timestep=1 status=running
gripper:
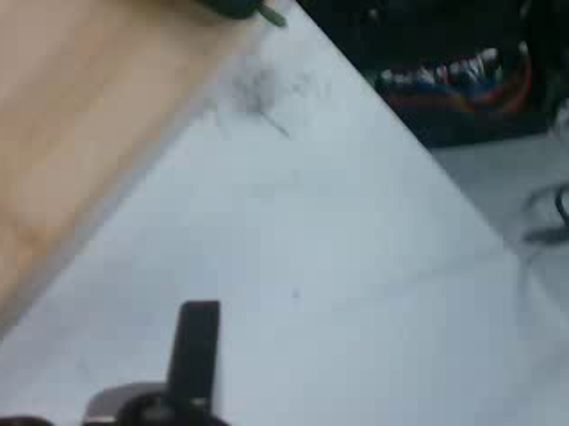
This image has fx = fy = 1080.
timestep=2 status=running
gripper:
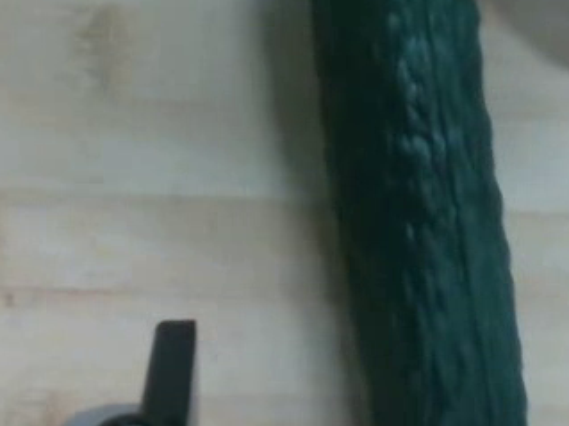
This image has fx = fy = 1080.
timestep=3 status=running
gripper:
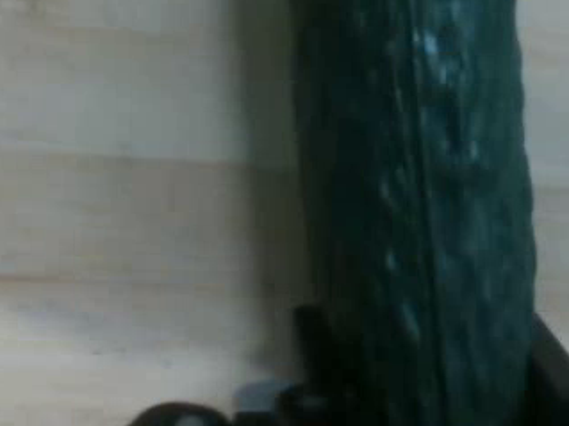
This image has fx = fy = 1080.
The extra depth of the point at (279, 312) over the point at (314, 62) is 5.2 centimetres.
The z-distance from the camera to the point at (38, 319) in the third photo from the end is 39.4 centimetres.
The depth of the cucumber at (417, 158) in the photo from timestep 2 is 23.7 centimetres.
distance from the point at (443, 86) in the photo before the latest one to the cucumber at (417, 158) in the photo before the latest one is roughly 1.7 centimetres
